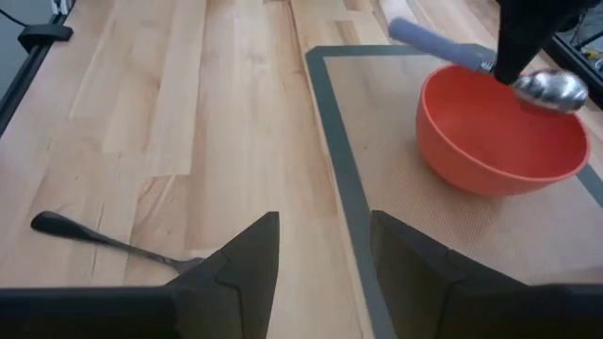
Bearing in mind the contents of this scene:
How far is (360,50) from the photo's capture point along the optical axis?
446 mm

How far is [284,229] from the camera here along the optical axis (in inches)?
10.97

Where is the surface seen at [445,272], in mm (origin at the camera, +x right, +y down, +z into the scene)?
(31, 21, 64)

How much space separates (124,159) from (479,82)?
15.06 inches

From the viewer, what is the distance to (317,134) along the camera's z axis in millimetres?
347

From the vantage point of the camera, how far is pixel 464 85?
0.33m

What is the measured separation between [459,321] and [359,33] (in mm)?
485

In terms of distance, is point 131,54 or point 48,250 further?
point 131,54

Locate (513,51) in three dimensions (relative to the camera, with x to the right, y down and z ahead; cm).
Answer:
(16.3, -9.2, 23.0)

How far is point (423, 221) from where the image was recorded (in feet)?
0.96

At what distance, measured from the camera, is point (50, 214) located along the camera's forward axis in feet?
0.89

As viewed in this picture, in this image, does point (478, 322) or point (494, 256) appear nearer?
point (478, 322)

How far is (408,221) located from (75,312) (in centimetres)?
28.9

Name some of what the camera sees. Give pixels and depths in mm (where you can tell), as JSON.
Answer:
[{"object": "blue handle", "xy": [433, 42]}, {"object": "metal bowl", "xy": [552, 89], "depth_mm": 239}, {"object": "fork", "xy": [94, 234], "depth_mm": 263}]

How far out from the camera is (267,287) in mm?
82

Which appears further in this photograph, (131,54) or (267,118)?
(131,54)

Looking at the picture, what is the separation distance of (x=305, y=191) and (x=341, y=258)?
0.241 ft

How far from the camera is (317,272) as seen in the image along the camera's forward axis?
0.26 meters
